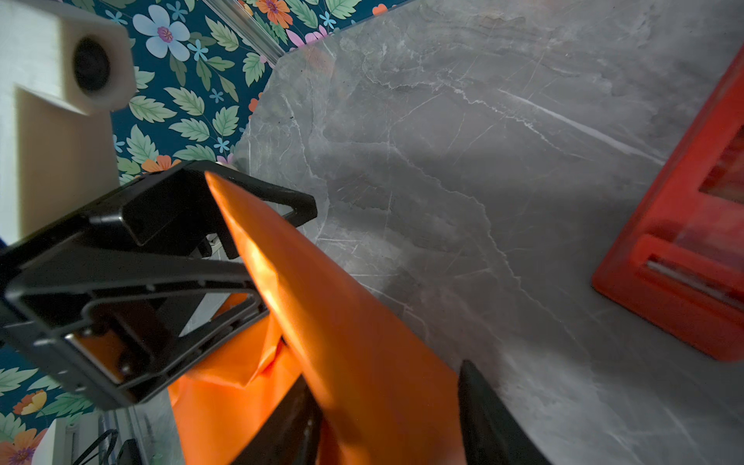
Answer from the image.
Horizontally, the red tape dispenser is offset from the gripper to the right.
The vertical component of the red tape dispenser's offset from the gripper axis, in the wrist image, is 1.0 in up.
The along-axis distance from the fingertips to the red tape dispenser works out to 0.9 in.
